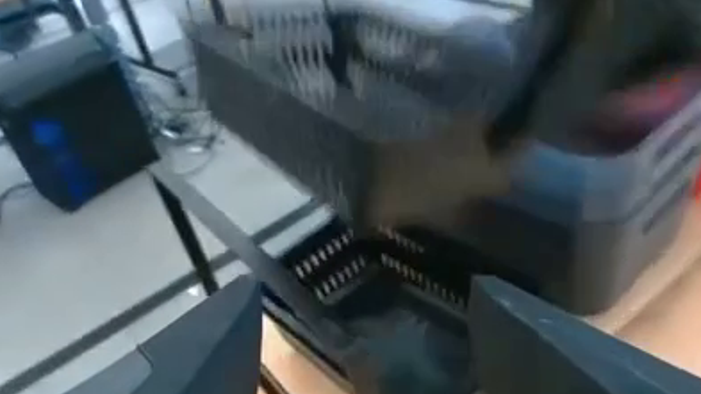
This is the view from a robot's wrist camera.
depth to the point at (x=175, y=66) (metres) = 3.339
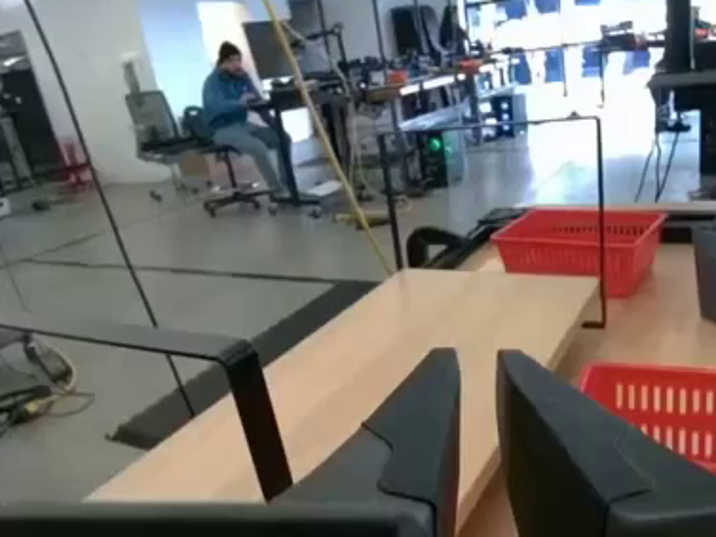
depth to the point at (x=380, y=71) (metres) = 4.801
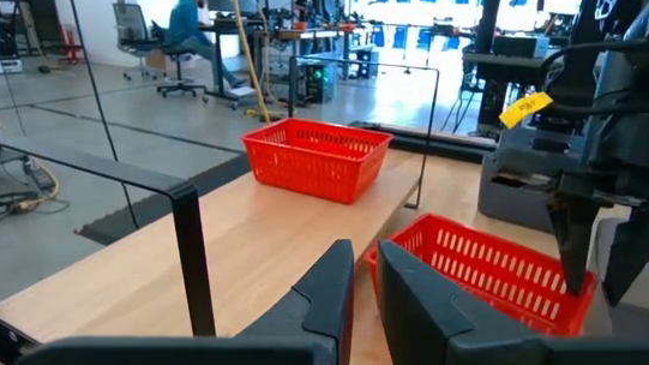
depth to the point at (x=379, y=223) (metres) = 0.398
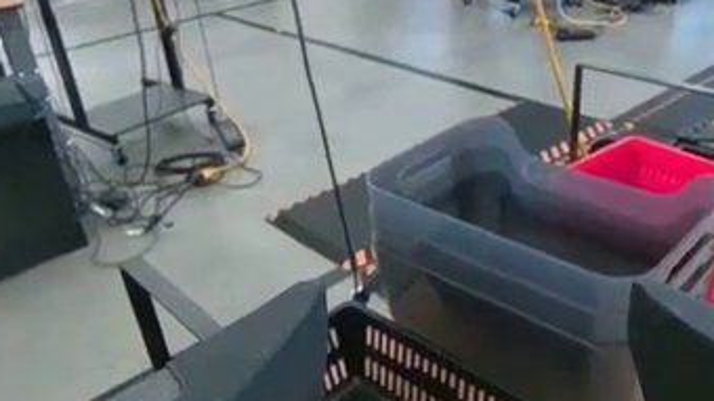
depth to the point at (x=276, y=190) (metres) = 2.918
